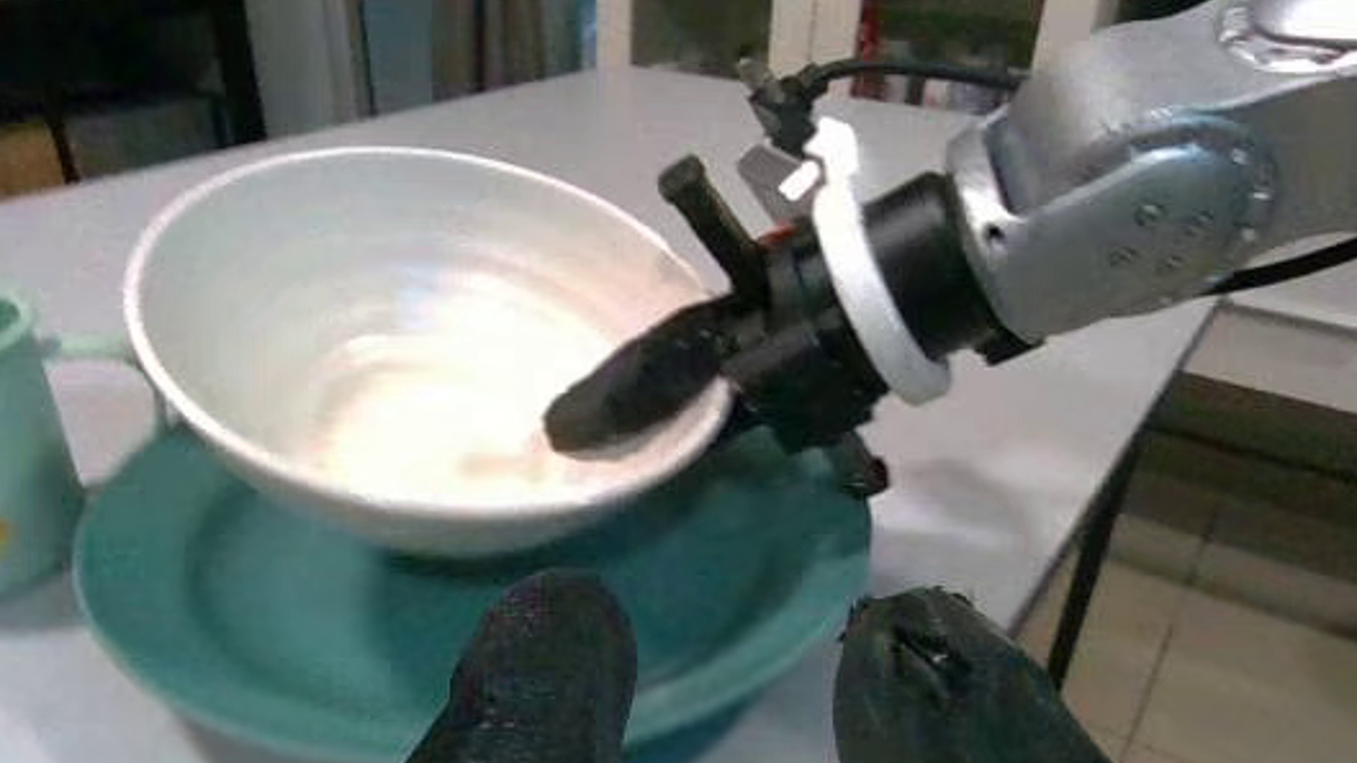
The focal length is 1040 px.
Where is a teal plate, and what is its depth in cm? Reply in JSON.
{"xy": [309, 643], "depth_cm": 29.7}
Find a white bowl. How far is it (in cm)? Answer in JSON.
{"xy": [304, 289], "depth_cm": 31.5}
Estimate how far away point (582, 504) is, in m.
0.244
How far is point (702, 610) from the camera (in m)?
0.313
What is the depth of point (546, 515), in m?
0.245
